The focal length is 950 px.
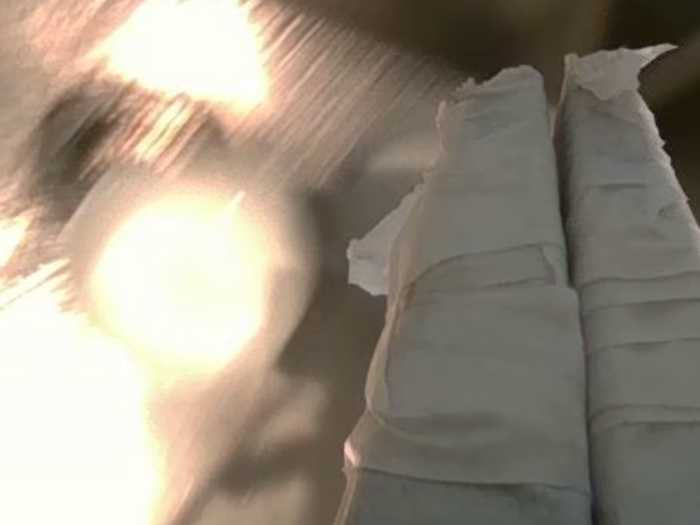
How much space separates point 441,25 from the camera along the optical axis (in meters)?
0.460

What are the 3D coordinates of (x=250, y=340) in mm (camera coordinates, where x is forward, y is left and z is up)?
(523, 51, -41)

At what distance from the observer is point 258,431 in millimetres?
520

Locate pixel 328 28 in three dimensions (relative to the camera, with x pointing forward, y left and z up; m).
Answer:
(0.488, 0.011, 0.120)

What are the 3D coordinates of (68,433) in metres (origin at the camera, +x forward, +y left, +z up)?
(0.506, 0.139, -0.084)

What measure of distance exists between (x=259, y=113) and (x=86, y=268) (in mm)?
122

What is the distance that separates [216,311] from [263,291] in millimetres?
26

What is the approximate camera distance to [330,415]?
1.737ft

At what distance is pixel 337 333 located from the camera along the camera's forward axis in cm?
53.6

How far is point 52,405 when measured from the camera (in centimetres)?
50.6

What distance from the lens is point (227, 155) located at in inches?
20.89

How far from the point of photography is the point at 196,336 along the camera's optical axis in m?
0.520

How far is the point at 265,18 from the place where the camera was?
49.2 centimetres

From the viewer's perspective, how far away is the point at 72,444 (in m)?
0.505
